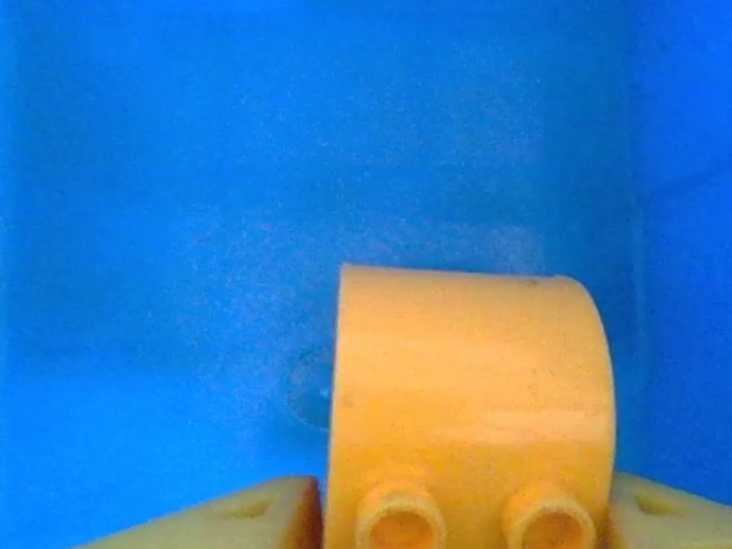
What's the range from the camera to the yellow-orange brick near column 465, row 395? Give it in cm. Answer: Roughly 7.8 centimetres
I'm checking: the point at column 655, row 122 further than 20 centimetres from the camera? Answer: No
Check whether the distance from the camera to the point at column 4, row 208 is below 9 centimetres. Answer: No
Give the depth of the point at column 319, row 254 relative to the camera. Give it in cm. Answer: Roughly 13.9 centimetres
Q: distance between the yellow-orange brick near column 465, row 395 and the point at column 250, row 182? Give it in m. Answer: Roughly 0.078 metres
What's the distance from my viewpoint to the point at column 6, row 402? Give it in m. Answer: Roughly 0.139 metres
